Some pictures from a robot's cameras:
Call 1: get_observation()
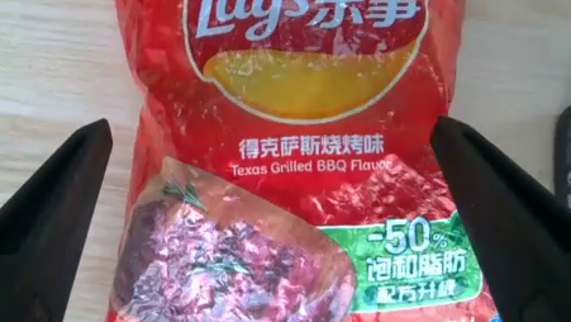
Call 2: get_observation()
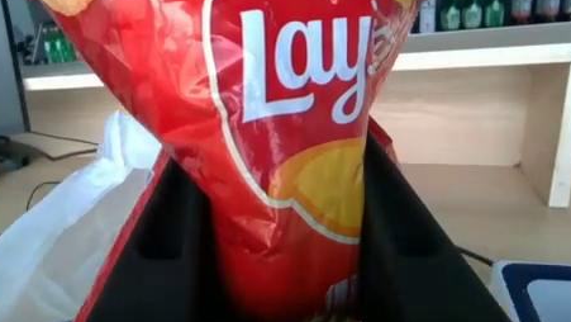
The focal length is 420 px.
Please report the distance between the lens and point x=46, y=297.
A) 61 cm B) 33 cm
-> B
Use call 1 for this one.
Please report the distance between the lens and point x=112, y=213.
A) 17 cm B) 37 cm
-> A
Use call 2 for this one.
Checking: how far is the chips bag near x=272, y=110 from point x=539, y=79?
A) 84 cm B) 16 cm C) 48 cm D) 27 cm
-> C
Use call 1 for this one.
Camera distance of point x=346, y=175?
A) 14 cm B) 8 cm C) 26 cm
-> A
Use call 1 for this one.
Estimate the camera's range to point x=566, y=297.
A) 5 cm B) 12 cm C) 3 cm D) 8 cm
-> D
